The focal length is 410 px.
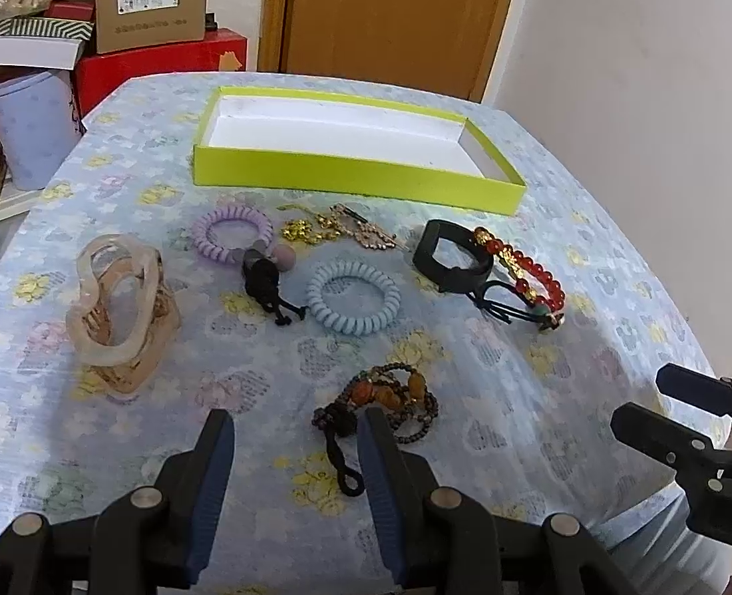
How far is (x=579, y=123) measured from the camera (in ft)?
4.03

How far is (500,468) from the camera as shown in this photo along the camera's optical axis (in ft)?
0.59

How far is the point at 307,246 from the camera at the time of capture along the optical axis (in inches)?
10.24

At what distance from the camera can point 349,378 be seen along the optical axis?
197 millimetres

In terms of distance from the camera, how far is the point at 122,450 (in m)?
0.14

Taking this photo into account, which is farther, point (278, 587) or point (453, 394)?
point (453, 394)

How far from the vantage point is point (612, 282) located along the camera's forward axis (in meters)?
0.33

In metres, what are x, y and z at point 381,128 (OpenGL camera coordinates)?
(0.022, 0.185, -0.424)

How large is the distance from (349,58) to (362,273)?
3.575ft

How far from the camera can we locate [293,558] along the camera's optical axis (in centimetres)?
13.0

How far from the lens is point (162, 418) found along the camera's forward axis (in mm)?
157

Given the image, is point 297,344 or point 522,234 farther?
point 522,234

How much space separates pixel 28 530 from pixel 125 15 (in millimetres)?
925

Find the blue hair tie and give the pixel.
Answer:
(353, 296)

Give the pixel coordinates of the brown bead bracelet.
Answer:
(390, 399)

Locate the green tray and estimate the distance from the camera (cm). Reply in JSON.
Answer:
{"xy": [353, 180], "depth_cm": 30.4}

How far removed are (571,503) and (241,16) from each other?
3.813ft

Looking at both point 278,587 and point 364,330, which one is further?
point 364,330

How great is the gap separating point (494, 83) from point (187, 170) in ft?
5.08

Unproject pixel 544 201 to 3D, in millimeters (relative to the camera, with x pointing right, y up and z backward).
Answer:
(195, 102, -403)
